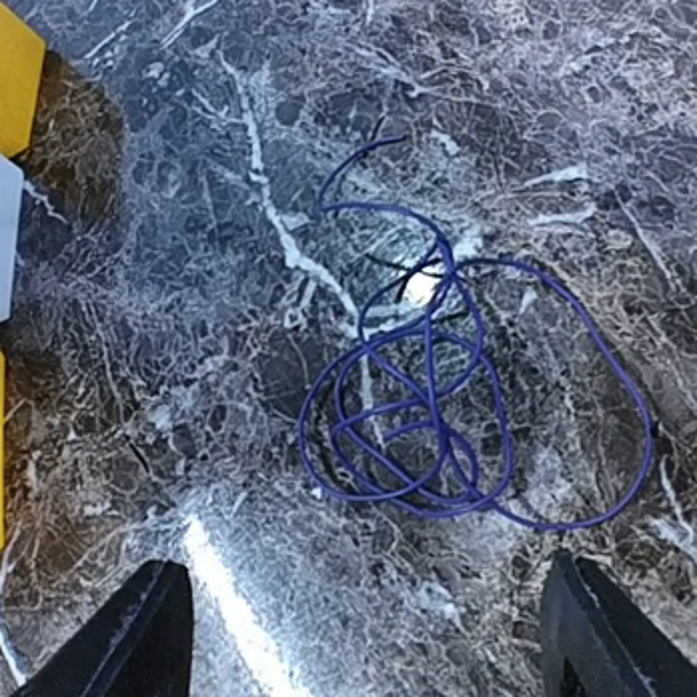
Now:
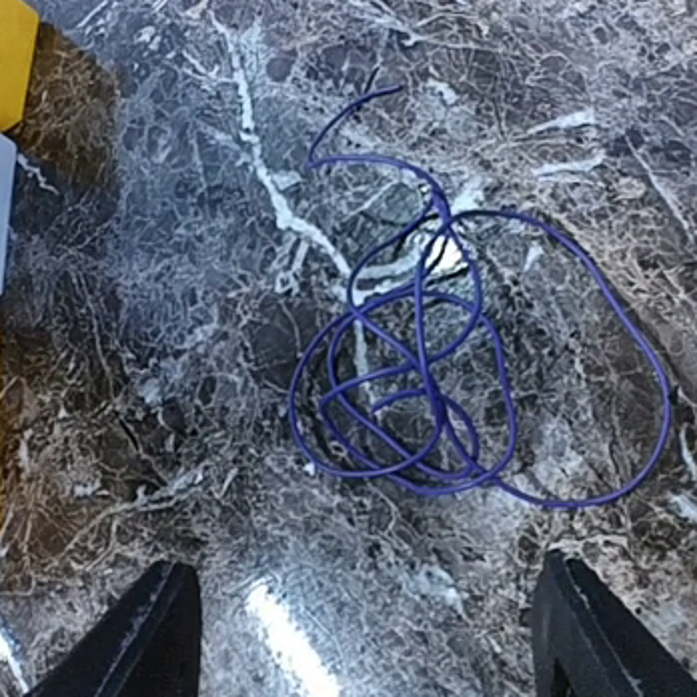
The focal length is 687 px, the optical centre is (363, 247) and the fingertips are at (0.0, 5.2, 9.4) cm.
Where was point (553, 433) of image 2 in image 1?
[545, 462]
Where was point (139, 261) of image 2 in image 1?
[149, 292]
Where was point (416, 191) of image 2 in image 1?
[419, 236]
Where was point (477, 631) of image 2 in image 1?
[474, 643]
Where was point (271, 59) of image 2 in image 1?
[280, 102]
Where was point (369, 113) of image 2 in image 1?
[375, 160]
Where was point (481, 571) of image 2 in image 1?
[478, 588]
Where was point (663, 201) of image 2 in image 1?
[648, 252]
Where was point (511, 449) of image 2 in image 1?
[507, 477]
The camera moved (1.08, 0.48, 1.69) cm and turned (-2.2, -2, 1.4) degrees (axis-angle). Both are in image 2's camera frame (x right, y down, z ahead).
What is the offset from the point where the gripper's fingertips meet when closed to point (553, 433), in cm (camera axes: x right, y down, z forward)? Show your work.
In image 1: (545, 462)
Lens distortion: significant, but it mostly cancels in the depth
Corrected for the turn = (545, 462) rotated by (2.2, 2, -1.4) degrees = (574, 431)
Disparity in x = 574 − 553 = 21 px
Pixels from centre = 574 − 363 = 211 px
Depth = (focal length × move right − pixels from centre × move ahead) / disparity = (687 × 1.08 − 211 × 1.69) / 21 = (741.96 − 356.59) / 21 = 385.37 / 21 = 18.4 cm
Right of the camera ≈ 5.3 cm
Down from the camera ≈ 5.2 cm
From the fingertips = (right, down, depth) − fingertips = (5.3, 5.2, 18.4) − (0.0, 5.2, 9.4) = (5.3, 0.0, 9.0) cm
If I closed now, would that point be between the fingertips? no
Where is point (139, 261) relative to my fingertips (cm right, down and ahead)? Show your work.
In image 1: (149, 292)
Lens distortion: small
Corrected for the turn = (149, 292) rotated by (2.2, 2, -1.4) degrees = (176, 270)
Disparity in x = 176 − 139 = 37 px
Pixels from centre = 176 − 363 = -187 px
Depth = (focal length × move right − pixels from centre × move ahead) / disparity = (687 × 1.08 − (-187) × 1.69) / 37 = (741.96 − (-316.03)) / 37 = 1057.99 / 37 = 28.6 cm
Right of the camera ≈ -9.7 cm
Down from the camera ≈ 0.6 cm
From the fingertips = (right, down, depth) − fingertips = (-9.7, 0.6, 28.6) − (0.0, 5.2, 9.4) = (-9.7, -4.6, 19.2) cm
If I closed now, would that point be between the fingertips? no
